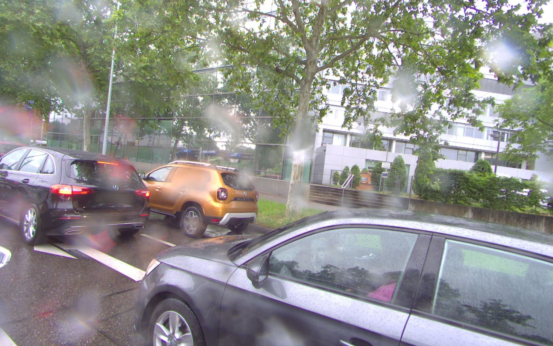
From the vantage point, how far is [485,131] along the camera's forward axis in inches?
334

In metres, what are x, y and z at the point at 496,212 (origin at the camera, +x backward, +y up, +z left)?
(-14.09, -1.50, -10.86)

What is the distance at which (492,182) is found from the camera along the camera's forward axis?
14418 mm

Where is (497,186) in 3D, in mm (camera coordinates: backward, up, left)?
(-14230, -287, -11004)

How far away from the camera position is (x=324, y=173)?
37632mm

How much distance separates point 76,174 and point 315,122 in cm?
1039

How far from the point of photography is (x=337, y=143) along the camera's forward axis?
45.4 m

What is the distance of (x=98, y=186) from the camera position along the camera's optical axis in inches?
183

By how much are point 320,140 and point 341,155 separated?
21.9ft

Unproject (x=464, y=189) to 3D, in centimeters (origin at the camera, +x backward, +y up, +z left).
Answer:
(-1494, -47, -983)

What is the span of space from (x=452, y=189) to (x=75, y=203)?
16640 mm

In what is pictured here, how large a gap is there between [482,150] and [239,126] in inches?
1589

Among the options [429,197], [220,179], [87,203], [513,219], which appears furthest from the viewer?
[429,197]

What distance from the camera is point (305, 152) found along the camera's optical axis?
32.7ft

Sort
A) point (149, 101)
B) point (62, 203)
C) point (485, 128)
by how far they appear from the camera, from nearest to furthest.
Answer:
point (62, 203)
point (485, 128)
point (149, 101)

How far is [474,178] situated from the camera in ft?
56.0

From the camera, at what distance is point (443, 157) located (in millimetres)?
9018

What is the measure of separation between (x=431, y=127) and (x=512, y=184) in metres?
9.00

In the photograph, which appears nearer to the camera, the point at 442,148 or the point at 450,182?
the point at 442,148

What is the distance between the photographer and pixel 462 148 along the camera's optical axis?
4544 centimetres

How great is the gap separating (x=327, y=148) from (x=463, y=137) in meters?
24.3

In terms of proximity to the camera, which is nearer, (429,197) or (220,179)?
(220,179)
